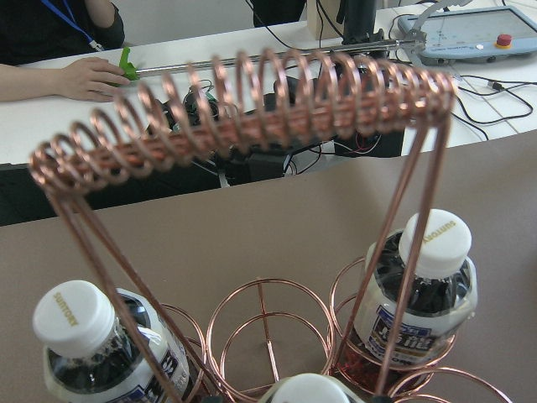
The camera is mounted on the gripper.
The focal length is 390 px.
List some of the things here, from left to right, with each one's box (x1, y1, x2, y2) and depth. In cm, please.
copper wire bottle carrier: [29, 50, 456, 402]; 9.3 cm
bottle with white cap: [33, 280, 191, 403]; 17.9 cm
blue lanyard: [41, 0, 104, 51]; 109.8 cm
metal rod: [47, 194, 183, 403]; 8.4 cm
metal rod: [136, 39, 420, 77]; 74.4 cm
bottle with white cap: [355, 209, 477, 365]; 19.8 cm
metal rod: [375, 119, 451, 396]; 9.3 cm

